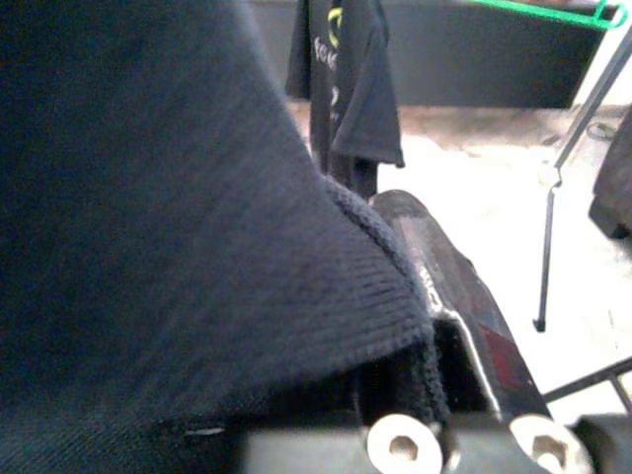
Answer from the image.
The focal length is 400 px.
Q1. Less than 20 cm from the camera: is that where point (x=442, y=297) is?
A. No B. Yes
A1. B.

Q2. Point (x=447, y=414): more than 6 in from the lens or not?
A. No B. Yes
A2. A.

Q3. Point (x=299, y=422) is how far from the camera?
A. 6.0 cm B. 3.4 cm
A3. A.

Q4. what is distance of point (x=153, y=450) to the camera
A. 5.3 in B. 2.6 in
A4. B.

